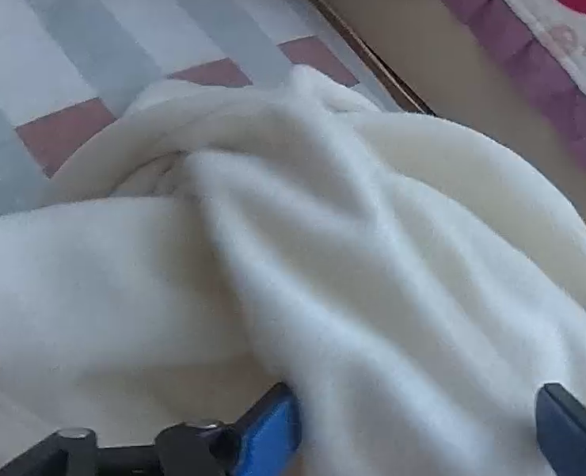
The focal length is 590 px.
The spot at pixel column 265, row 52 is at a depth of 49.8 cm.
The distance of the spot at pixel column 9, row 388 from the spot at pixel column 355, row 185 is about 12.4 cm.
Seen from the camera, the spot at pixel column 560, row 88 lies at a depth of 49.3 cm.
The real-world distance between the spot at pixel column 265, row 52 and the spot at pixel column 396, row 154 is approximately 35.2 cm.
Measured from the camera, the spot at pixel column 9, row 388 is 16.8 cm away.
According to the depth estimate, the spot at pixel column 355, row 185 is 16.0 cm from the camera.
